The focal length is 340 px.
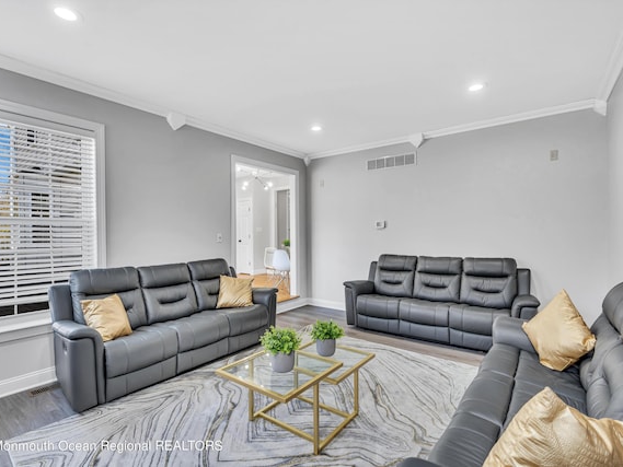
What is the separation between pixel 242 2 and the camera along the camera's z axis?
2090 mm

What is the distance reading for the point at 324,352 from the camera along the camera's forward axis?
8.17 feet

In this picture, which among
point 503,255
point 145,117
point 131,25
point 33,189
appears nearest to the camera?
point 131,25

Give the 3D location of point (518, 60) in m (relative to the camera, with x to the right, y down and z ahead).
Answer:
(1.73, -1.45, 2.90)

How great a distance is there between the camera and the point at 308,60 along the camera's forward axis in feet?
9.22

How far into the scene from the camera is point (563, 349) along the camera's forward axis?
7.19ft

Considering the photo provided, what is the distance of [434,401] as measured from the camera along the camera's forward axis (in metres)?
2.65

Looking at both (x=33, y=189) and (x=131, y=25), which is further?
(x=33, y=189)

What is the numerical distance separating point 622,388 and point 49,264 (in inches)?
157

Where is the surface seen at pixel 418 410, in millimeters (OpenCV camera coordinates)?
(784, 1302, 2514)

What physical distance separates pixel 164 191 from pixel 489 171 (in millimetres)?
4077

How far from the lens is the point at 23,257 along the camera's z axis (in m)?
2.81

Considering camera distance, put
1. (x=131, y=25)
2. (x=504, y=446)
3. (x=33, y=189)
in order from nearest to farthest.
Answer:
(x=504, y=446), (x=131, y=25), (x=33, y=189)

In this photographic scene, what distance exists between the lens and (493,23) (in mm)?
2380

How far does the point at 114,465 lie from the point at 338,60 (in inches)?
127

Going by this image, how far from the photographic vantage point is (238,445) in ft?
6.82

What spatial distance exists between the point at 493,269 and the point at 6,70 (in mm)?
5213

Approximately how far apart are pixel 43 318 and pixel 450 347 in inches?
162

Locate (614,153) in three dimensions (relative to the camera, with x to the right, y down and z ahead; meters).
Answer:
(2.96, -0.78, 3.42)

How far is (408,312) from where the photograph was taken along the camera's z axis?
4.17 meters

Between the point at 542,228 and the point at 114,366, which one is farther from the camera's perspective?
the point at 542,228

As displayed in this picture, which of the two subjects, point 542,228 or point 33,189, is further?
point 542,228

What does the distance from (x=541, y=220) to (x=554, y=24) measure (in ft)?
7.96
